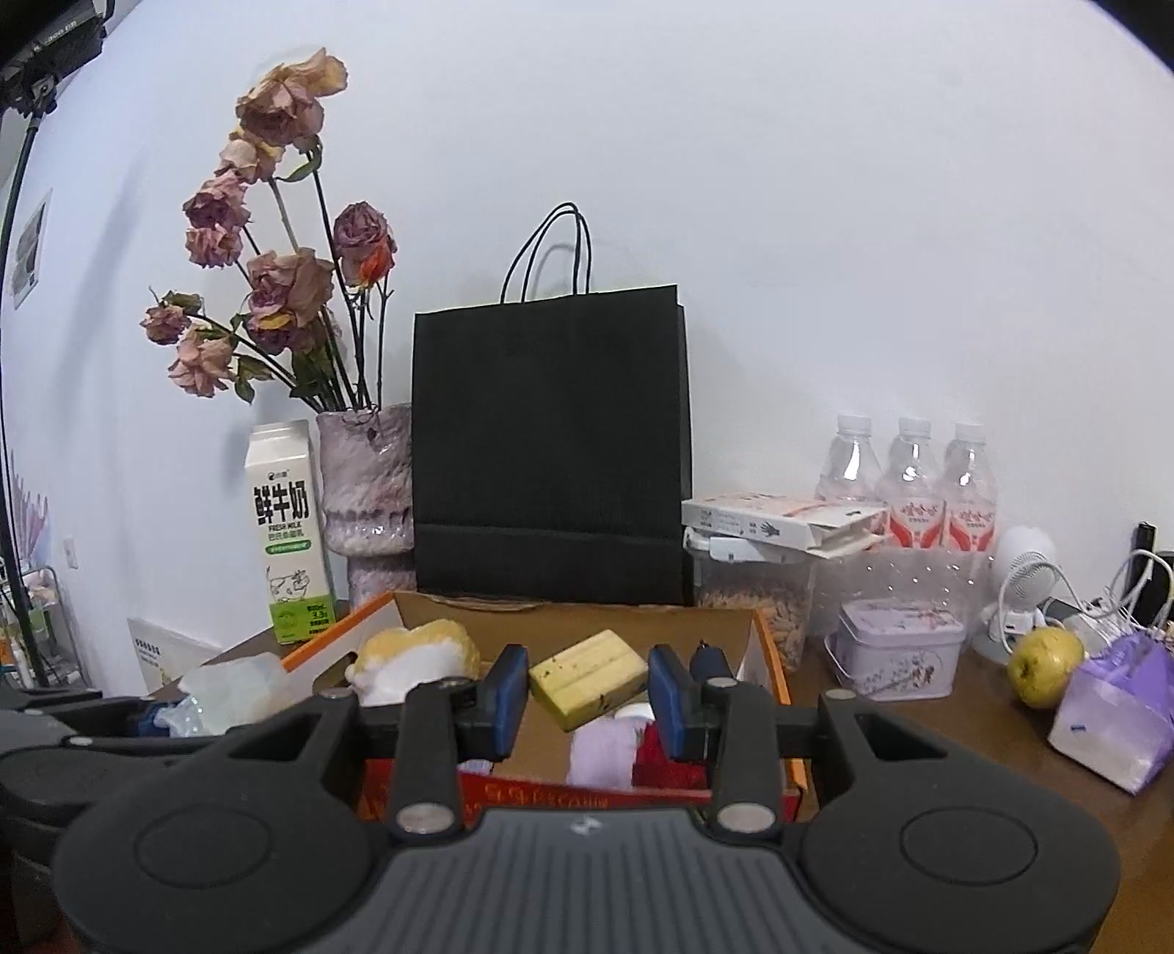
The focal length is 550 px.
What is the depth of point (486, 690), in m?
0.11
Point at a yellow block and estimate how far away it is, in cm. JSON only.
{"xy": [593, 677], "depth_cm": 14.4}
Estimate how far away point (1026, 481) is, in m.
0.43
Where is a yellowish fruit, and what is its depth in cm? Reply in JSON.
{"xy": [1041, 664], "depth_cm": 31.2}
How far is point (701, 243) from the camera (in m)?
0.48
